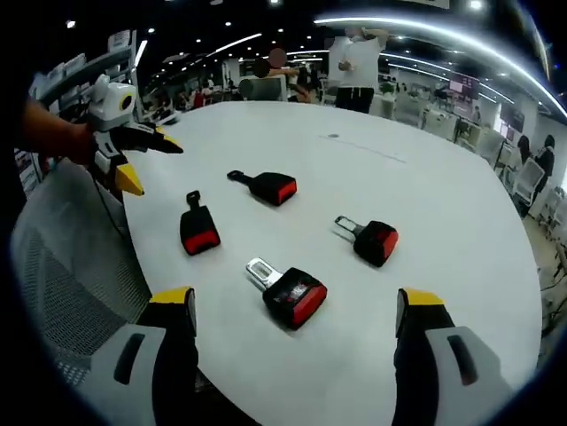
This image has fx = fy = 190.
The depth at the point at x=242, y=367 is 13 cm.
The segment joining the point at x=297, y=316 and the point at x=385, y=134 has a length of 92 cm.
In the real scene, the point at x=159, y=194 and the point at x=242, y=367 are separated by 44 cm, point to point.
The point at x=385, y=134 and the point at x=378, y=266 differ in depth, and the closer of them is the point at x=378, y=266.
The point at x=278, y=371 has a depth from the camera of 13 cm.
The point at x=297, y=316 lies at roughly 16 cm from the camera.
The point at x=159, y=194 sits 40 cm from the camera.
The depth of the point at x=440, y=266 is 20 cm.
